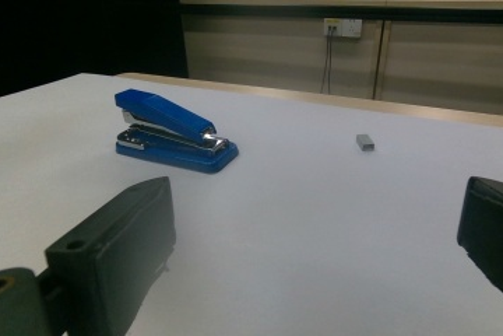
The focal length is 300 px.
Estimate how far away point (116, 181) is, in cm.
28.3
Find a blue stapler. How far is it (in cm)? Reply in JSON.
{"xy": [169, 136], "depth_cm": 31.0}
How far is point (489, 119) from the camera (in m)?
0.435
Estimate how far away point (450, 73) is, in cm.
132.1
